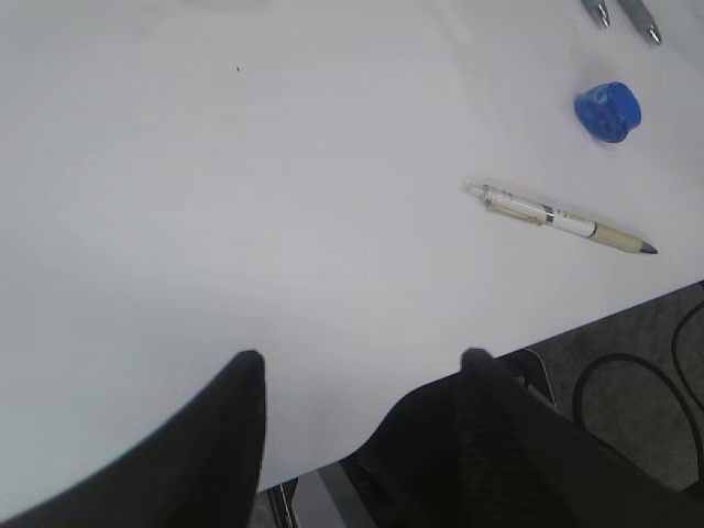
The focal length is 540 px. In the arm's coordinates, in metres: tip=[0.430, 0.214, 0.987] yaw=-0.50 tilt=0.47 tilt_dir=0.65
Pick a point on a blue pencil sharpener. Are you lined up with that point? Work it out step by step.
Blue pencil sharpener: at (608, 111)
Where the gripper would land: (284, 317)
Error right in the image ≈ 0.214 m
Error up in the image ≈ 0.140 m
Image right, in the arm's axes = (cos(yaw), sin(yaw)) = (cos(-0.50), sin(-0.50)) = (0.878, -0.479)
Image up, in the arm's axes = (-sin(yaw), cos(yaw)) = (0.479, 0.878)
Move = error right × image right + error up × image up = 0.214 × (0.878, -0.479) + 0.140 × (0.479, 0.878) = (0.255, 0.020) m
New position = tip + move = (0.430, 0.214) + (0.255, 0.020) = (0.685, 0.234) m
Length of the move = √(0.255² + 0.020²) = 0.256 m
Lined up (within 0.02 m)? 0.256 ≥ 0.02, so no
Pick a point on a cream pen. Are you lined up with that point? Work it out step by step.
Cream pen: at (562, 218)
Where the gripper would land: (284, 317)
Error right in the image ≈ 0.190 m
Error up in the image ≈ 0.068 m
Image right, in the arm's axes = (cos(yaw), sin(yaw)) = (cos(-0.50), sin(-0.50)) = (0.878, -0.479)
Image up, in the arm's axes = (-sin(yaw), cos(yaw)) = (0.479, 0.878)
Move = error right × image right + error up × image up = 0.190 × (0.878, -0.479) + 0.068 × (0.479, 0.878) = (0.199, -0.031) m
New position = tip + move = (0.430, 0.214) + (0.199, -0.031) = (0.629, 0.183) m
Length of the move = √(0.199² + (-0.031)²) = 0.201 m
Lined up (within 0.02 m)? 0.201 ≥ 0.02, so no
